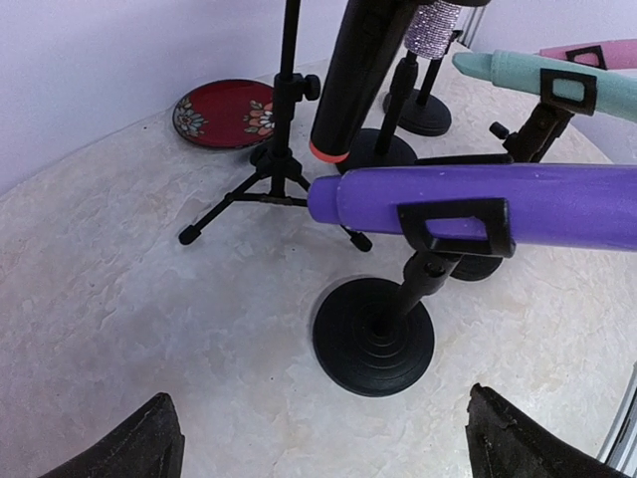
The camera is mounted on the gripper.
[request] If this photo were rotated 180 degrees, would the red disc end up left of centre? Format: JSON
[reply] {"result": "no"}
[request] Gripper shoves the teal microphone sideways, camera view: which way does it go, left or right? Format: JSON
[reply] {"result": "right"}
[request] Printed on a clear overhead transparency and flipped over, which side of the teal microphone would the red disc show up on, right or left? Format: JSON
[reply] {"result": "right"}
